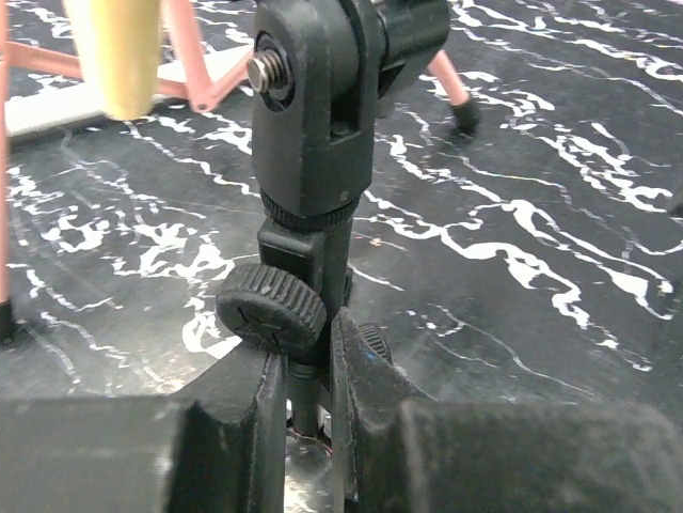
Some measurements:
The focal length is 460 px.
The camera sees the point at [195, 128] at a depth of 0.365 meters.
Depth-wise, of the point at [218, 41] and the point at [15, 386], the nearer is the point at [15, 386].
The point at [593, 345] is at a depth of 0.259 meters.
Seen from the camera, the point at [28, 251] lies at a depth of 0.295 meters.
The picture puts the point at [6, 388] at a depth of 0.242 meters.
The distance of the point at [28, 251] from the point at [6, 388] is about 0.096 meters.
